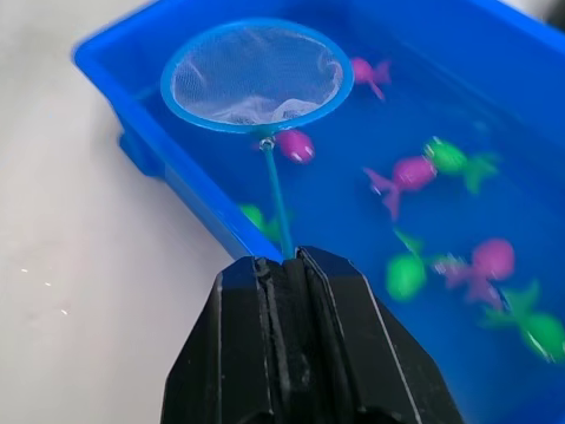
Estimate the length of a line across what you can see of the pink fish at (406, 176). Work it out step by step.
Physical span: about 3.5 cm
Edge pixels: (380, 194), (430, 160)
Apparent span = sqrt((430 - 380)^2 + (194 - 160)^2) = 60 px
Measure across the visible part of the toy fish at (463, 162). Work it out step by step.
Physical span: about 3.7 cm
Edge pixels: (430, 142), (486, 177)
Apparent span = sqrt((486 - 430)^2 + (177 - 142)^2) = 66 px
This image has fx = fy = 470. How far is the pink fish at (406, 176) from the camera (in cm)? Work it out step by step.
Distance = focal length * physical span / apparent span = 470 * 3.5 / 60 = 27.4 cm
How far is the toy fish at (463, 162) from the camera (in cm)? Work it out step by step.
Distance = focal length * physical span / apparent span = 470 * 3.7 / 66 = 26.3 cm
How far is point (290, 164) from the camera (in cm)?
27.5
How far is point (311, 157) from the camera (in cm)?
27.2
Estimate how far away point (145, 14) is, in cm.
25.8
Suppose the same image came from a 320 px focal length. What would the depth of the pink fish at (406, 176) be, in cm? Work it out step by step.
Distance = focal length * physical span / apparent span = 320 * 3.5 / 60 = 18.7 cm
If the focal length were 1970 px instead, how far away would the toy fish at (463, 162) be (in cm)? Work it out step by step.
Distance = focal length * physical span / apparent span = 1970 * 3.7 / 66 = 110.4 cm
